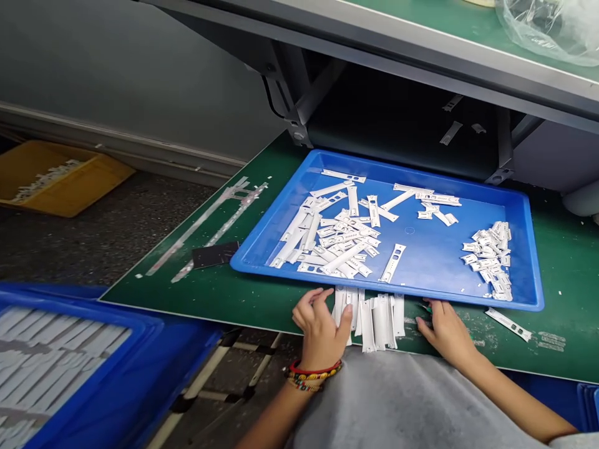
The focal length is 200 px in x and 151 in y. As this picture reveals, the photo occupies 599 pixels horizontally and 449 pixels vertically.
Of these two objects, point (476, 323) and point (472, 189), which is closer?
point (476, 323)

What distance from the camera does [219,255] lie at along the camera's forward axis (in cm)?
52.5

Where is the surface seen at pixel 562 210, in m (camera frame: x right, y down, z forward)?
(0.763, -0.058, 0.349)

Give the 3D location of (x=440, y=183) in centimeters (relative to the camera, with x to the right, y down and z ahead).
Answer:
(34.7, -15.1, 46.1)

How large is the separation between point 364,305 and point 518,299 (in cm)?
33.5

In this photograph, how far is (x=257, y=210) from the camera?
56.6 cm

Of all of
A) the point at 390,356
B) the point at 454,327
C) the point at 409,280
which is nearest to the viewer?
the point at 454,327

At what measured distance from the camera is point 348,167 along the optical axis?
1.838 feet

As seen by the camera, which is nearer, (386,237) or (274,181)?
(386,237)

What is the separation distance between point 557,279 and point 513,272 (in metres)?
0.14

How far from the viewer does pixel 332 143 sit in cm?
51.0

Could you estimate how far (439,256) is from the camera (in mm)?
384

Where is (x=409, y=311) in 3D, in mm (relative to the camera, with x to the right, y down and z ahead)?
(194, 232, 361)

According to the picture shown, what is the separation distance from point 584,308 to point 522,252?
239 mm

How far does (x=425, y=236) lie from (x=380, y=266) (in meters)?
0.14

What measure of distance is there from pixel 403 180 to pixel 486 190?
0.830 feet

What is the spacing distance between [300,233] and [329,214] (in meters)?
0.08

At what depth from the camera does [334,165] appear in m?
0.57

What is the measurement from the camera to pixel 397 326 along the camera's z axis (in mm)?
352

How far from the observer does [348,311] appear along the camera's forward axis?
0.33 m

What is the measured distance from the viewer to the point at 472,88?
17.4 centimetres

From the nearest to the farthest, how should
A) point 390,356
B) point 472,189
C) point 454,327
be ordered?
point 454,327 < point 390,356 < point 472,189
